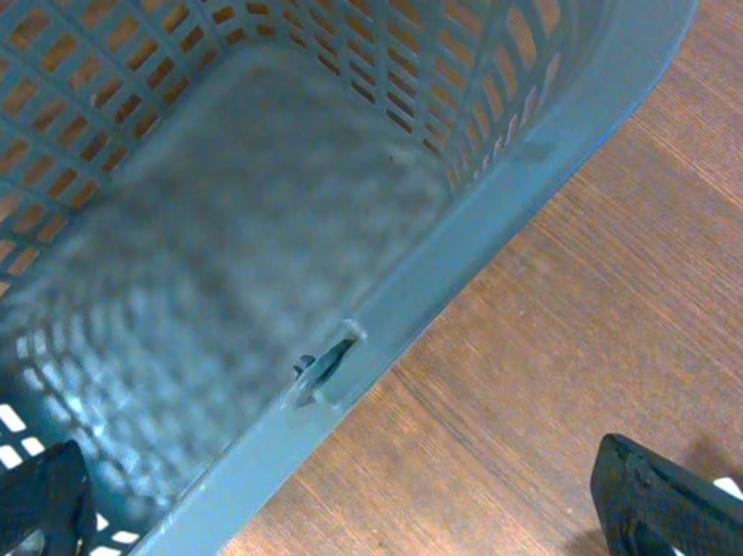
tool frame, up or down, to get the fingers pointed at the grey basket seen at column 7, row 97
Up
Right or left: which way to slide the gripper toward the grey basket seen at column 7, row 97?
Left
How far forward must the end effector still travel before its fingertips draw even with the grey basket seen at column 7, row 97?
~240 mm
